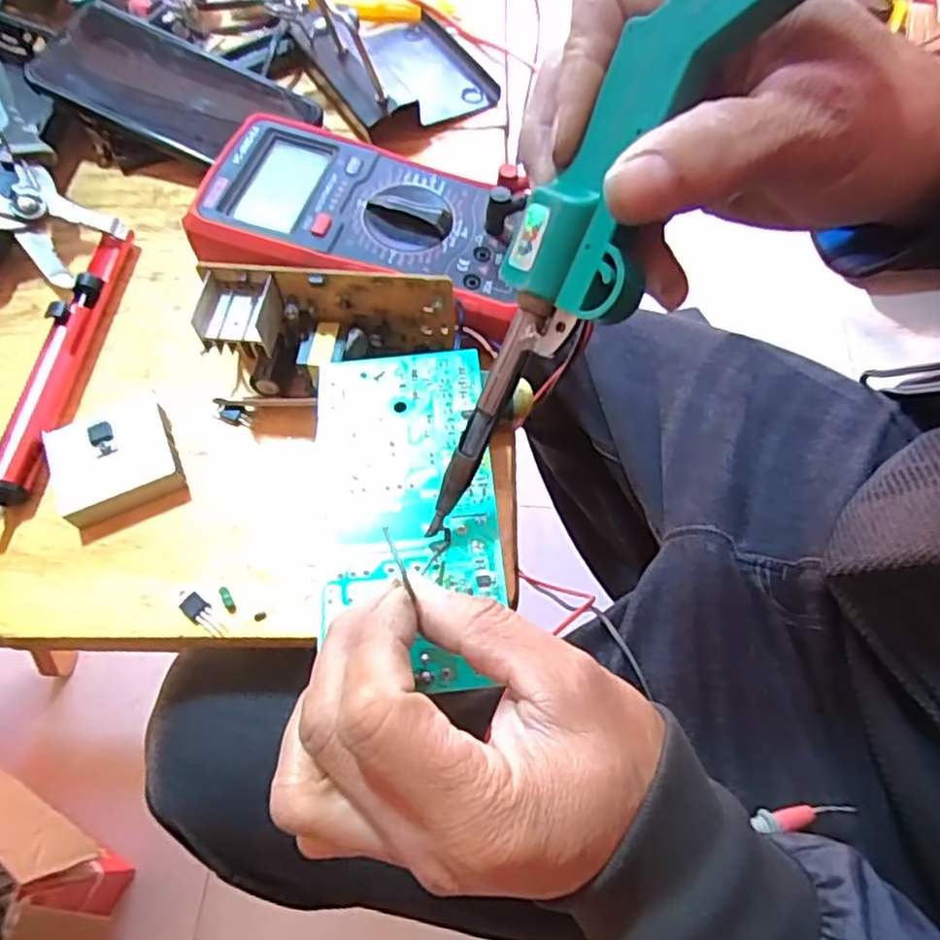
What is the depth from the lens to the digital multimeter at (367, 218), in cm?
34.9
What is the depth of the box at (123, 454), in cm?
32.0
